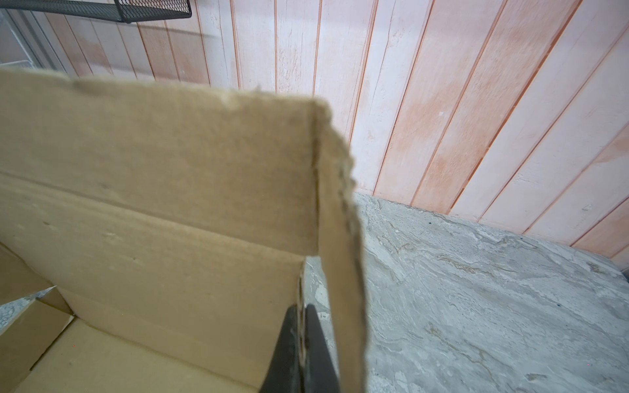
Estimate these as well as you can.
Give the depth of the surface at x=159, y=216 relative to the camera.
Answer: 9.6 cm
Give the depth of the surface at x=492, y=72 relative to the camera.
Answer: 28.3 cm
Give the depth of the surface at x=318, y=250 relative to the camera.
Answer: 8.6 cm
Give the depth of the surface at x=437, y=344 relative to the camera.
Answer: 25.8 cm
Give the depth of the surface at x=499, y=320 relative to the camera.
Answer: 27.9 cm
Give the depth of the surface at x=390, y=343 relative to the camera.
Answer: 25.7 cm
